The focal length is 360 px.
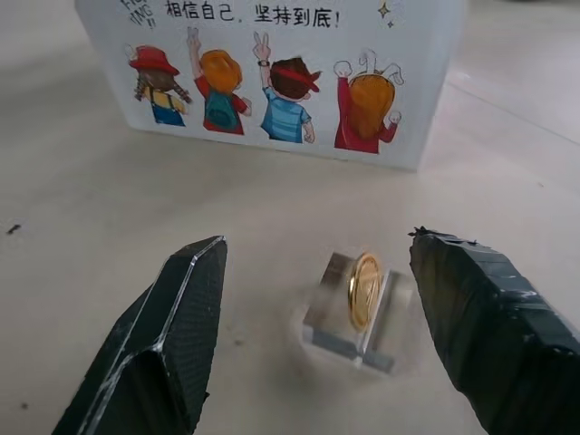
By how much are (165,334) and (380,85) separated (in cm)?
13.5

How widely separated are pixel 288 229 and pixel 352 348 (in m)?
0.061

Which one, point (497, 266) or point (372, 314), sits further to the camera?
point (372, 314)

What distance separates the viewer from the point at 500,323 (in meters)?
0.063

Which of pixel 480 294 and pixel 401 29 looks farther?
pixel 401 29

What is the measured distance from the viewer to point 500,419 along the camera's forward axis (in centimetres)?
6.4

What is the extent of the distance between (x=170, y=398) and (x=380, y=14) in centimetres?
13.8

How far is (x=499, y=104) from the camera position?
217mm

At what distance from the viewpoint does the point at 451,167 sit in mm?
184

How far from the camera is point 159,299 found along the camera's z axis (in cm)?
6.7

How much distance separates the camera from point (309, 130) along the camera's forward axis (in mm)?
181

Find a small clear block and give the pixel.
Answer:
[349, 341]

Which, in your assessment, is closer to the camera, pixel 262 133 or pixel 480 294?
pixel 480 294

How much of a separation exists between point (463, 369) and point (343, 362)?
5.5 cm

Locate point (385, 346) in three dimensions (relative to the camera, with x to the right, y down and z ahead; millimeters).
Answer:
(36, 45, 124)

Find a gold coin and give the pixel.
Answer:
(363, 289)

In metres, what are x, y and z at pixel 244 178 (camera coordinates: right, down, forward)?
(-0.021, -0.021, 0.191)

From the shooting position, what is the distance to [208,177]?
0.194 metres

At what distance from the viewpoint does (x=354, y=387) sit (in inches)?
4.60
